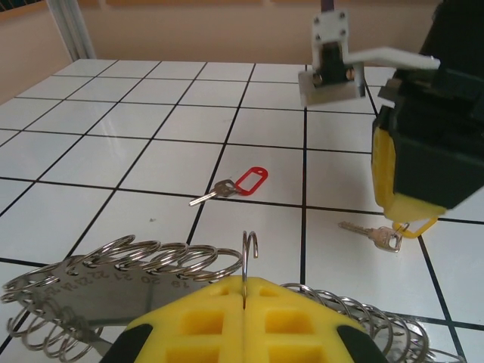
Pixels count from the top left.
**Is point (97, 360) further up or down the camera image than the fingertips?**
Down.

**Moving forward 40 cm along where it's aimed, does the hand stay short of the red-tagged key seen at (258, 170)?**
No.

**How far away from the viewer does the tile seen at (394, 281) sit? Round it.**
23 cm.

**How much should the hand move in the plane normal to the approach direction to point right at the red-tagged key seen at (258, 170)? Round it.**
Right by 2 cm, then down by 7 cm.

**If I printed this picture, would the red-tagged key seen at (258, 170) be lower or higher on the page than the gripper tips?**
Higher.

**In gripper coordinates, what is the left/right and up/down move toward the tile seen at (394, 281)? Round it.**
Right by 12 cm, then down by 10 cm.

